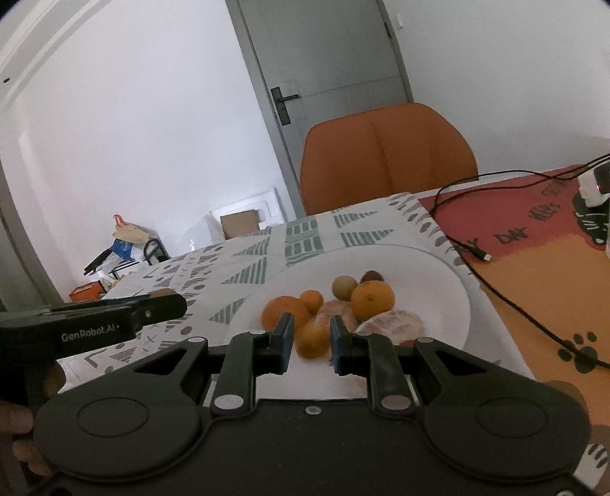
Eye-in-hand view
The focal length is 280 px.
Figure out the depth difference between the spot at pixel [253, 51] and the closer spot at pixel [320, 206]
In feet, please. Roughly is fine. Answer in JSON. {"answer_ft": 2}
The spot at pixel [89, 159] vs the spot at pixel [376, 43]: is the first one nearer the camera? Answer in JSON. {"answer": false}
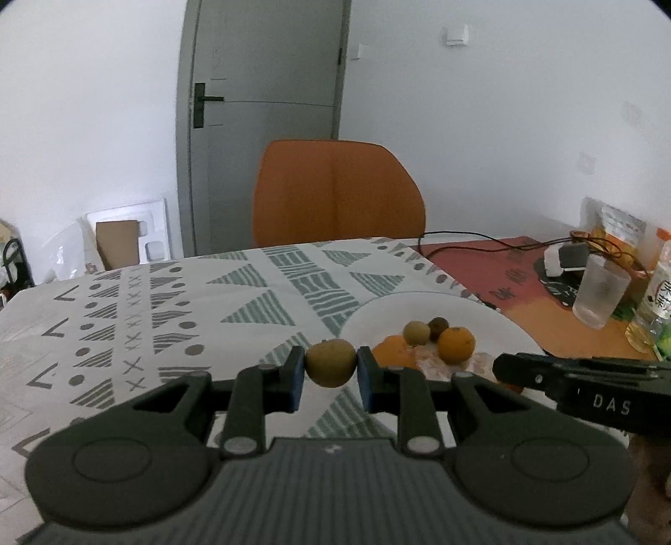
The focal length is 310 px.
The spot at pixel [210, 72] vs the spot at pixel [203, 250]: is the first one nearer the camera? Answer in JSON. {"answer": true}
